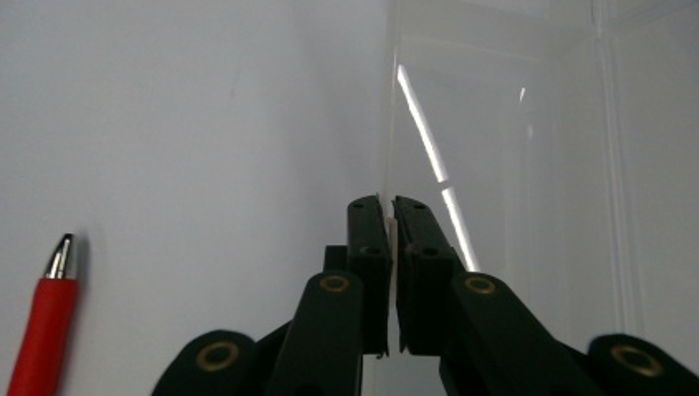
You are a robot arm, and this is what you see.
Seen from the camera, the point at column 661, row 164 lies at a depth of 0.13 m.
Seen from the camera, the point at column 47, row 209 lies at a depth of 0.14 m.
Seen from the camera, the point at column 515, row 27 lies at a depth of 0.13 m.
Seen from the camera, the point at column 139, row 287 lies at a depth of 0.14 m.
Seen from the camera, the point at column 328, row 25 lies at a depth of 0.18 m.
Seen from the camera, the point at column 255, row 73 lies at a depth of 0.17 m.
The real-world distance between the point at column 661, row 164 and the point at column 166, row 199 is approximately 0.19 m.
